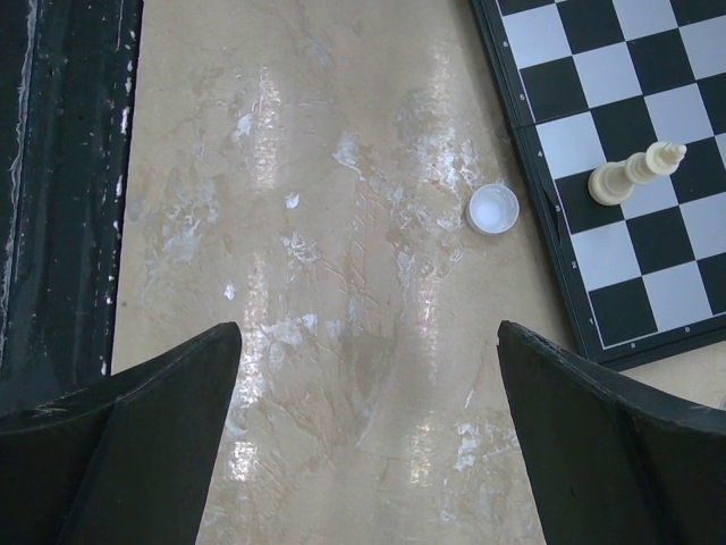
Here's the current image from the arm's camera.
Does the TCP fall short of the chessboard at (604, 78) after 0.09m along its heading? Answer: Yes.
What's the horizontal offset of the chessboard from the tool tip in this view? Round it. Tell me briefly. Answer: Should be 0.15m to the right.
